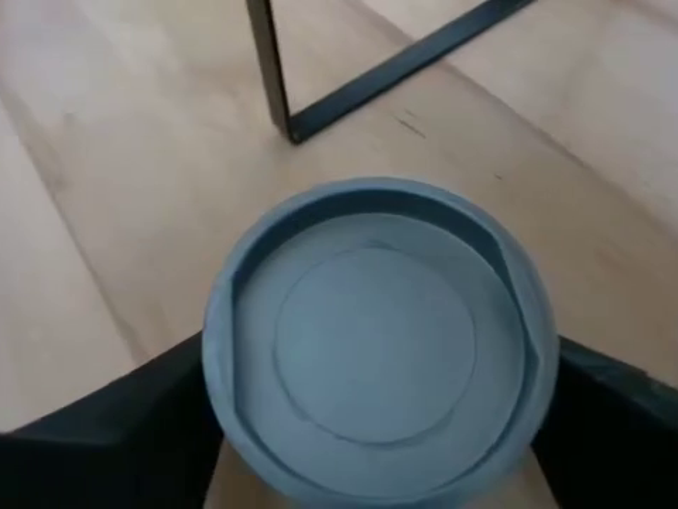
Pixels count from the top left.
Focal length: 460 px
At what distance from the camera does the spot at column 84, row 348 appear? Report lengths in inches. Answer: About 4.6 inches.
Distance from camera: which is greater, the counter near column 40, row 255 or the bluish-grey can near column 377, row 332? Answer: The counter.
which is nearer, the spot at column 249, row 89 or the spot at column 326, row 218 Answer: The spot at column 326, row 218.
How far apart are the bluish-grey can near column 377, row 332 and the counter near column 40, row 255 in real space, point to point? Report lengths in inches. Answer: About 4.2 inches.
What's the range from the camera to the spot at column 242, row 314? Report lengths in inches. Answer: About 3.4 inches.
